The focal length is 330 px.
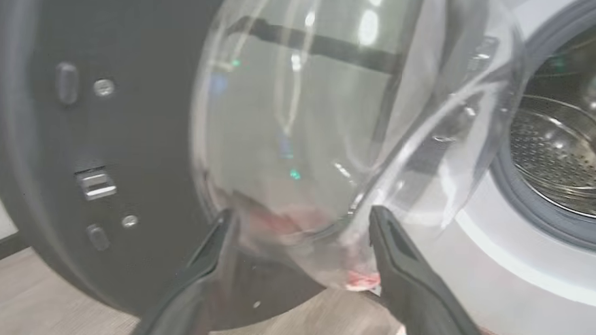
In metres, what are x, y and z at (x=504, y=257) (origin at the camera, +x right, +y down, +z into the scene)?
(0.327, 0.144, 0.511)

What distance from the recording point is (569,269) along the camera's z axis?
1.537ft

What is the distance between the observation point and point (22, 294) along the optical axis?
66.1 centimetres

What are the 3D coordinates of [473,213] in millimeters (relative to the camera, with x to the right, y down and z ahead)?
(280, 73, 522)

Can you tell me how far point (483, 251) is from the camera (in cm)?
52.1

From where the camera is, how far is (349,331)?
64.9cm

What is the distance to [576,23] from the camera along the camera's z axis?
1.189ft

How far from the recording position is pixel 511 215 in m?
0.492

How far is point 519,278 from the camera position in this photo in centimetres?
50.2

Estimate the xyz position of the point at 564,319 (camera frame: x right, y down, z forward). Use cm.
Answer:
(40.9, 23.4, 48.1)

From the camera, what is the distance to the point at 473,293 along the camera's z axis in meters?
0.562

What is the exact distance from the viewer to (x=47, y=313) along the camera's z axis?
0.635 meters
